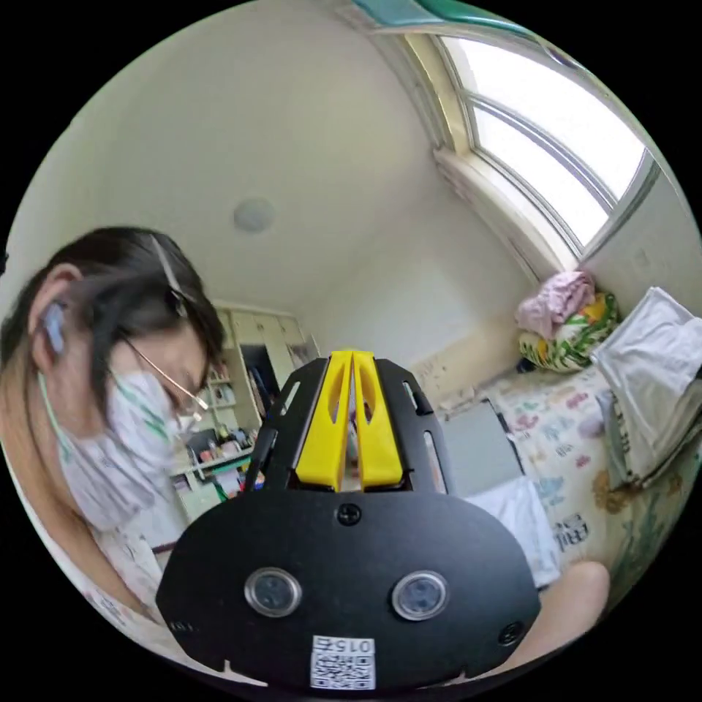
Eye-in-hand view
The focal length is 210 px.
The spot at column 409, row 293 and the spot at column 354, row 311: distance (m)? ~1.39 m
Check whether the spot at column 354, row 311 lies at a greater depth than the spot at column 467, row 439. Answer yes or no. yes
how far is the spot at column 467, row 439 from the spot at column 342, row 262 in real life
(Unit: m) About 4.64 m, straight-line.
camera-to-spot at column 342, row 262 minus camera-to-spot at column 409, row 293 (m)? Around 0.71 m deeper.
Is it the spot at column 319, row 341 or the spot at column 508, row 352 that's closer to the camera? the spot at column 508, row 352
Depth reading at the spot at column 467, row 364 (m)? The depth is 3.61 m.
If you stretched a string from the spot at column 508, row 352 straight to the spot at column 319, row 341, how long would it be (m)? Best guess: 4.32 m.
